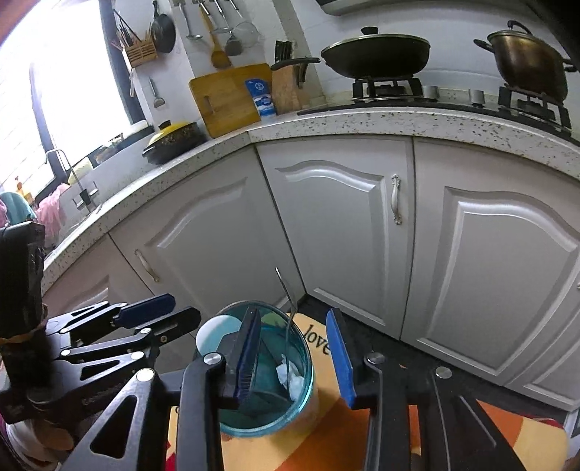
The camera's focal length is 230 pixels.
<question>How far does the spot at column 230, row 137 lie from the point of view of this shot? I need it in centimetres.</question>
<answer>55.2</answer>
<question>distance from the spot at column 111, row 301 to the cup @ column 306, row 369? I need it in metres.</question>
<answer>0.547</answer>
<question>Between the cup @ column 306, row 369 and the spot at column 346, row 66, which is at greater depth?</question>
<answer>spot at column 346, row 66</answer>
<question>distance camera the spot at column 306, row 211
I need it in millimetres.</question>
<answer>648</answer>
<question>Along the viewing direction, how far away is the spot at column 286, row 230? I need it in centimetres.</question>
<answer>79.0</answer>
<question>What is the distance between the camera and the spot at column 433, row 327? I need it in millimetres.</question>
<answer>513</answer>
